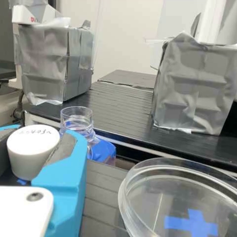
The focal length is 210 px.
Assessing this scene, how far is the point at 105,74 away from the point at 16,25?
3.160ft

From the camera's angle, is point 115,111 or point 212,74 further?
point 115,111

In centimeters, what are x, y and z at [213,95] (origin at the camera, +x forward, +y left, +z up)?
(27.9, -11.8, 2.9)

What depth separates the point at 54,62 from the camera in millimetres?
329

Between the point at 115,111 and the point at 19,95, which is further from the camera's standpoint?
the point at 19,95

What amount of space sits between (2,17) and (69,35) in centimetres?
99.2

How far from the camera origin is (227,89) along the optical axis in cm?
27.4

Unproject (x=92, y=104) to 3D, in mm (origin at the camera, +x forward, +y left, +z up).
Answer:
(359, 44, 24)

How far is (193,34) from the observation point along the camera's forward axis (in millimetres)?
315

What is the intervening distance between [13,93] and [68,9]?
101.3cm

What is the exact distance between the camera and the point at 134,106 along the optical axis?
37.7 cm

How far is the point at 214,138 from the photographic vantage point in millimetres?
287

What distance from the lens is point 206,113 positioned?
287 millimetres

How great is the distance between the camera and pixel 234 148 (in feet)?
0.87

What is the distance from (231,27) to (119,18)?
93.9cm

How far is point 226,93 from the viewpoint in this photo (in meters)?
0.28

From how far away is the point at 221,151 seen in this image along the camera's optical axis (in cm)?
25.3

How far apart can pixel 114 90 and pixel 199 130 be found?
0.22m

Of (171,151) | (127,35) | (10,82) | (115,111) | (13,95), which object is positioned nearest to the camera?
(171,151)

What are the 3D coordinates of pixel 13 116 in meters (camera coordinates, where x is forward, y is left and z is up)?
(0.433, 0.216, 0.004)

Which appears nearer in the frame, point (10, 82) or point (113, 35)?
point (10, 82)

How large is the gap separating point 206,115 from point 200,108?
1.2 centimetres

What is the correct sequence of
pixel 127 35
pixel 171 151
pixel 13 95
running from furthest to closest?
pixel 127 35, pixel 13 95, pixel 171 151
